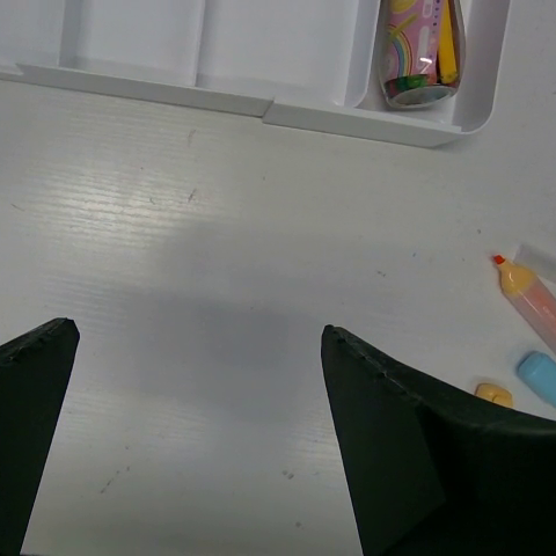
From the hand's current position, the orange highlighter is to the right.
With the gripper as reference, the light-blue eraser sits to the right.
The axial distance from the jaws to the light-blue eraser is 3 in.
